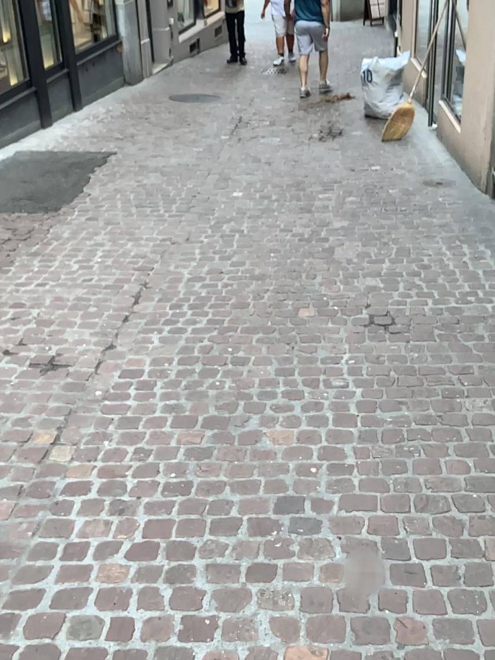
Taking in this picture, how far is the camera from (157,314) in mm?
4247

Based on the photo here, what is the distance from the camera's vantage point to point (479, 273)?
4547 mm

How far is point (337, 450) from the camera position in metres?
2.99

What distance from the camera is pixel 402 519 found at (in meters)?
2.60

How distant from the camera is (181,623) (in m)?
2.26

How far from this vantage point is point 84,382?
11.8ft

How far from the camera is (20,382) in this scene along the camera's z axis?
3599 millimetres

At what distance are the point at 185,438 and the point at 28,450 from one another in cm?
56

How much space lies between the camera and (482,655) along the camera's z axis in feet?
6.83

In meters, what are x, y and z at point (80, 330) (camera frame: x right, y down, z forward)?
(-0.79, 0.00, 4.09)

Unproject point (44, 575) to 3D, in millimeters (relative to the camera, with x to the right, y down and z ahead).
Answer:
(-569, 687, 2466)

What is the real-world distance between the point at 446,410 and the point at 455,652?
1222mm

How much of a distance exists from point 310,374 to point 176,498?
3.22ft

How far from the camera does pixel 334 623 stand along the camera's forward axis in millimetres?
2219

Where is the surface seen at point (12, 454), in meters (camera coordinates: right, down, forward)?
(-0.83, 0.44, 3.07)
